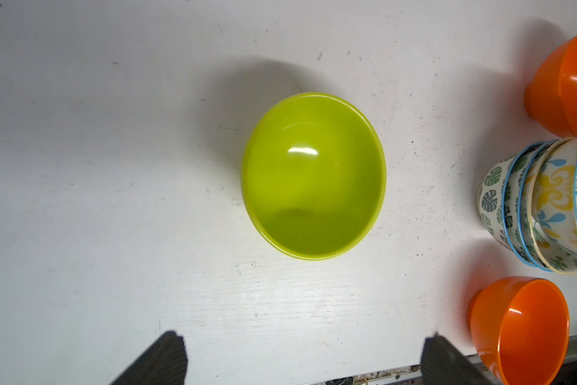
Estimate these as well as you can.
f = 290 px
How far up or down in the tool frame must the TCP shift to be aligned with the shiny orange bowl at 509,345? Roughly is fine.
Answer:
0.22 metres down
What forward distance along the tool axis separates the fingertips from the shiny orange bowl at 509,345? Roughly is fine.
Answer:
0.16 metres
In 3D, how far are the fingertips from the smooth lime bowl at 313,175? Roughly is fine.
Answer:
0.17 metres
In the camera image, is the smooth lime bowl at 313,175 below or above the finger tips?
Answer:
above
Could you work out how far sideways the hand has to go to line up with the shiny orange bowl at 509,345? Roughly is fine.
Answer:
0.23 metres right
